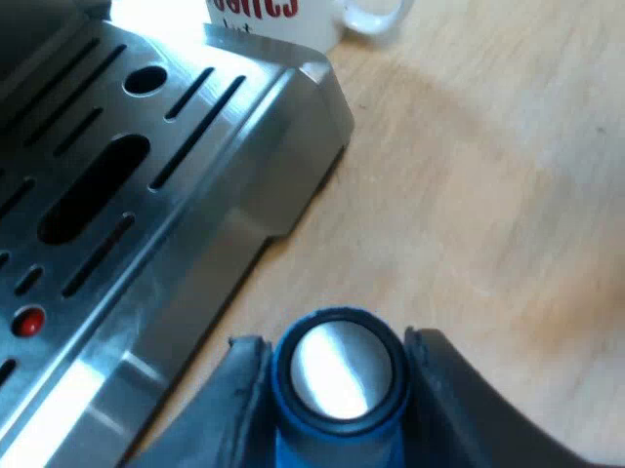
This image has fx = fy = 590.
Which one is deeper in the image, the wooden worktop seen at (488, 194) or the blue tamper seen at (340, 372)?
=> My answer is the wooden worktop.
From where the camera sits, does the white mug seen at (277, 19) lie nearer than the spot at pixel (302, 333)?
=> Nope
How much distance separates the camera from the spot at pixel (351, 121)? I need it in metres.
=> I'd estimate 0.279 metres.
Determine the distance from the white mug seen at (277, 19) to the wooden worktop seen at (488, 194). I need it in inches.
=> Around 5.6 inches, point to point.
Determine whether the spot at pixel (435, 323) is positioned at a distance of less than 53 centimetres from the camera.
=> Yep
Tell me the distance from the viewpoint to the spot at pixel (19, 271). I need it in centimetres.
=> 20.3 centimetres from the camera.
